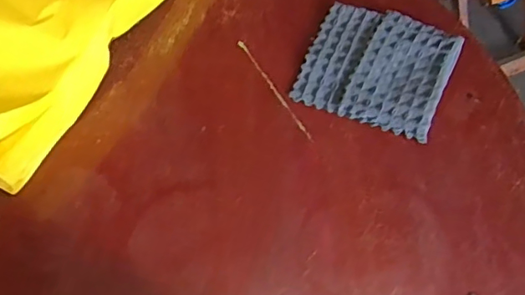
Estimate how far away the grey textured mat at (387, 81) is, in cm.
48.3
